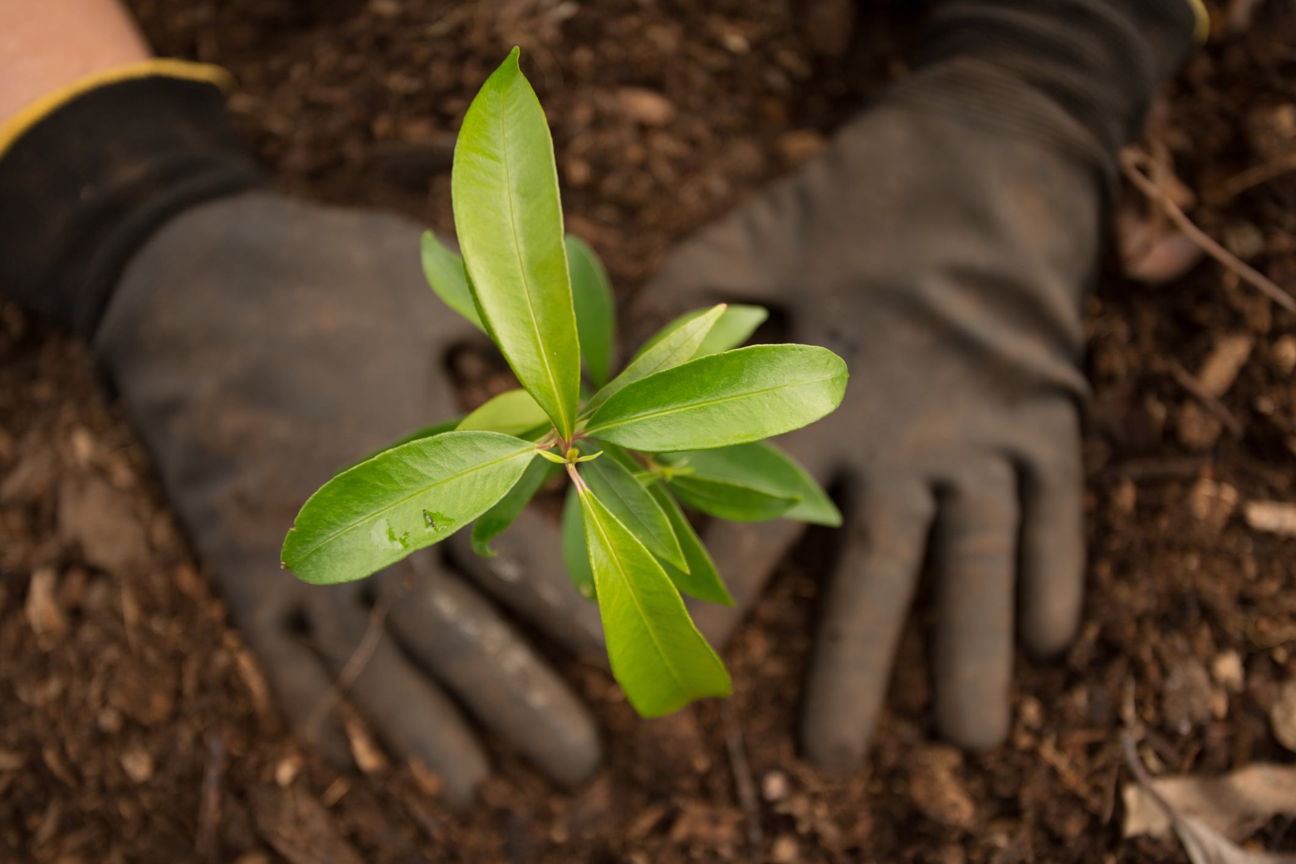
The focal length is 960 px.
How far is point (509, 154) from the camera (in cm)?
21.1
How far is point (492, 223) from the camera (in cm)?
21.2
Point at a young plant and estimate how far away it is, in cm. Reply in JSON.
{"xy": [578, 437], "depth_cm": 22.8}
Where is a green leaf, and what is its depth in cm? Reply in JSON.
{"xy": [516, 239], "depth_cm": 21.4}
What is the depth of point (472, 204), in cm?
20.9
